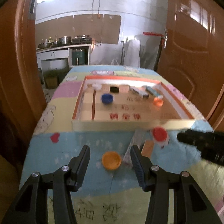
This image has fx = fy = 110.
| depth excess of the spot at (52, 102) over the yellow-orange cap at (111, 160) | 114 mm |
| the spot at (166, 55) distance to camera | 884 mm |
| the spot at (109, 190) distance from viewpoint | 121 mm |
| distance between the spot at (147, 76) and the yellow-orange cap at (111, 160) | 492 mm |
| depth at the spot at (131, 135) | 204 mm |
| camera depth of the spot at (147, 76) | 521 mm |
